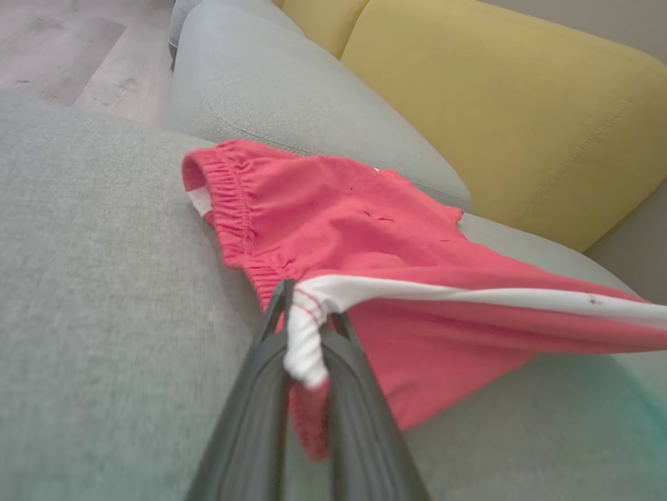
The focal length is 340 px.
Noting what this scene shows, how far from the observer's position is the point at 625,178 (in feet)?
2.164

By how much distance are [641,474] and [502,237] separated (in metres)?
0.277

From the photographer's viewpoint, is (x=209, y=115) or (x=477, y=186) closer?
(x=209, y=115)

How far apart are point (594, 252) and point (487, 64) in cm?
49.3

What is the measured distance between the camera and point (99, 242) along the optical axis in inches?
5.87

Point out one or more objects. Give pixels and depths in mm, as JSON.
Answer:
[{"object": "yellow back cushion", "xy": [520, 105], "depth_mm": 714}]

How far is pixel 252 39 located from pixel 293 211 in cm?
79.1

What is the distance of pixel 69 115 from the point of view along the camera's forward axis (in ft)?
0.766

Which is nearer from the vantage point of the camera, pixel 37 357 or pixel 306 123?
pixel 37 357

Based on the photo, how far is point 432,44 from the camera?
976mm

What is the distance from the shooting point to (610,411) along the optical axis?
0.231 metres

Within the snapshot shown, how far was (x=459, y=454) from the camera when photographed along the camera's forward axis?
0.495ft

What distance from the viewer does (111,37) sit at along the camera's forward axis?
1472 millimetres

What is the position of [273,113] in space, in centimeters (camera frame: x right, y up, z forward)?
(-8.9, 20.1, 50.0)

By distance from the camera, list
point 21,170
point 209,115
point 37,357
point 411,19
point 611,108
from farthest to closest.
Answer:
point 411,19 → point 611,108 → point 209,115 → point 21,170 → point 37,357

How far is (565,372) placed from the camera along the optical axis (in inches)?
9.44

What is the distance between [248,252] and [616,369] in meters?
0.310

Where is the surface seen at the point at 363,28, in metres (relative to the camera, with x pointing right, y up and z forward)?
(0.111, 0.851, 1.336)
